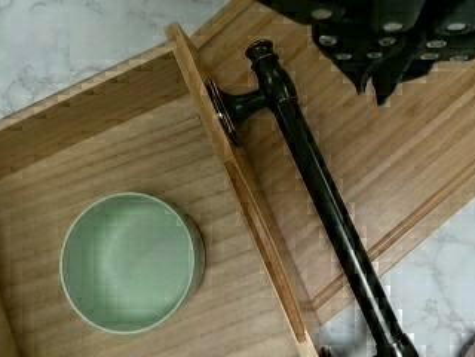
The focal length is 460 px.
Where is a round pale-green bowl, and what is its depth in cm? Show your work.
Location: (132, 262)
Opposite edges: (77, 312), (179, 210)
Size in the image = sqrt((179 - 77)^2 + (312 - 210)^2) = 144 px
True size: about 11.8 cm
Distance from the camera = focal length * true size / size in the image = 460 * 11.8 / 144 = 37.7 cm
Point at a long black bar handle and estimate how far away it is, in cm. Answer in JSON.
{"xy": [319, 185], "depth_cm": 35.4}
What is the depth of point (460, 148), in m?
0.417
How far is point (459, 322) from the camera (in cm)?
40.8
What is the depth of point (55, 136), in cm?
40.2
